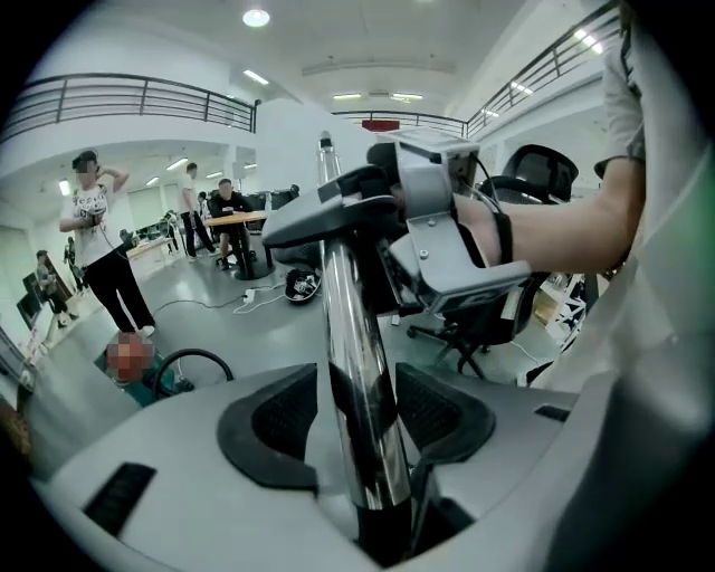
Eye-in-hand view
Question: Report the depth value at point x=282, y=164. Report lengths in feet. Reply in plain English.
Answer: Point x=282, y=164 sits about 11.7ft away.

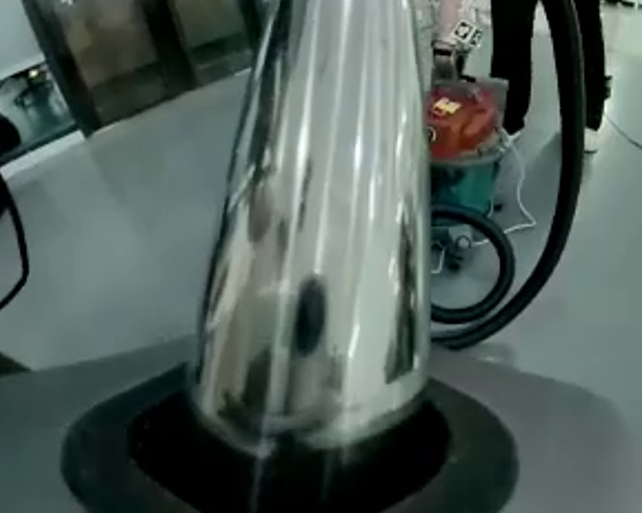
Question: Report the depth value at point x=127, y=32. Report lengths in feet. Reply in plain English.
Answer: Point x=127, y=32 sits about 5.9ft away.

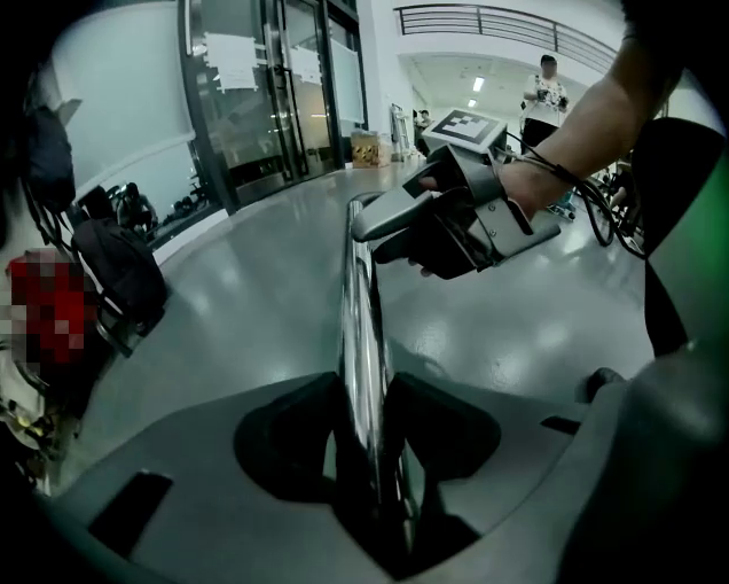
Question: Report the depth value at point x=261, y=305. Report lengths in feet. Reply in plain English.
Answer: Point x=261, y=305 sits about 1.3ft away.

